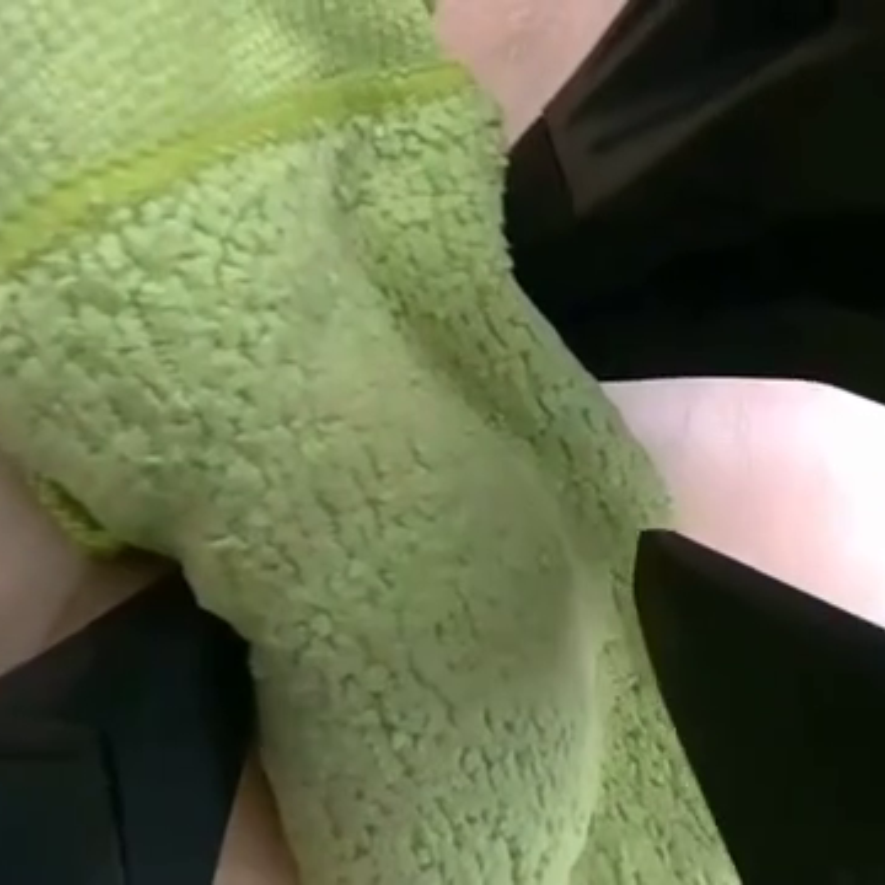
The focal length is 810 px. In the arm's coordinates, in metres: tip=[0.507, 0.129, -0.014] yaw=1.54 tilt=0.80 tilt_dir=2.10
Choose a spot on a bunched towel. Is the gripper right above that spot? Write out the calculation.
Bunched towel: at (310, 369)
Where the gripper would land: (442, 581)
Offset right in the image ≈ -0.030 m
Offset up in the image ≈ 0.025 m
Image right, in the arm's axes = (cos(yaw), sin(yaw)) = (cos(1.54), sin(1.54)) = (0.031, 1.000)
Image up, in the arm's axes = (-sin(yaw), cos(yaw)) = (-1.000, 0.031)
Move = offset right × image right + offset up × image up = -0.030 × (0.031, 1.000) + 0.025 × (-1.000, 0.031) = (-0.026, -0.029) m
New position = tip + move = (0.507, 0.129) + (-0.026, -0.029) = (0.481, 0.100) m
Distance to move = √((-0.026)² + (-0.029)²) = 0.039 m
Lined up (within 0.02 m)? 0.039 ≥ 0.02, so no
